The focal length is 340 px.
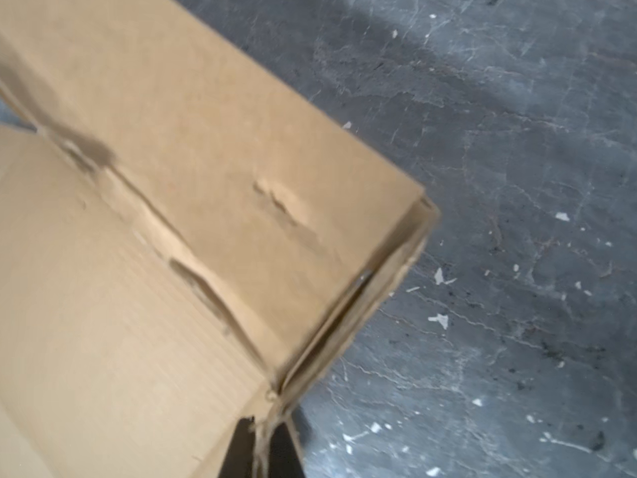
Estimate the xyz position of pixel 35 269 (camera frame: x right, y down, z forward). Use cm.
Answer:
(-21.8, 2.2, 22.8)

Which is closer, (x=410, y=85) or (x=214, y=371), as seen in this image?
(x=214, y=371)

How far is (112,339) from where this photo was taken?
0.215m

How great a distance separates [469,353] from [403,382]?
0.137 ft

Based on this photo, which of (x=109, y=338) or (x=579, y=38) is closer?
(x=109, y=338)

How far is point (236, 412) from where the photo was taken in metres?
0.205

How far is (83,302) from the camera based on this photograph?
0.724 ft

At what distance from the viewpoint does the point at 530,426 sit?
0.210 meters

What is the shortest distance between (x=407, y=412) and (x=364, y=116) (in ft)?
0.594

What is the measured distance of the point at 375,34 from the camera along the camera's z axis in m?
0.253

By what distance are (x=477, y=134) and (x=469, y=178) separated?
2.8 cm

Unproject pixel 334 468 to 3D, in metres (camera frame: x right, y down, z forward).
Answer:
(0.008, 0.132, 0.210)

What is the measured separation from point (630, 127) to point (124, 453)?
14.33 inches

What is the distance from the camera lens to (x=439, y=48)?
24.8 cm

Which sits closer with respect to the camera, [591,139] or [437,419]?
[437,419]

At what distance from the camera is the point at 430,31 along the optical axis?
0.251 metres

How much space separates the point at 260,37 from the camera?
0.260 metres

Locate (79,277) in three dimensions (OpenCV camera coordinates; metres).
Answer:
(-0.177, 0.027, 0.224)

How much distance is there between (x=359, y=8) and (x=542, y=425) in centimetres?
27.5

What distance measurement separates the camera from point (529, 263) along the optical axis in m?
0.224

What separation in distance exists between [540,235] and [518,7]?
14.2cm
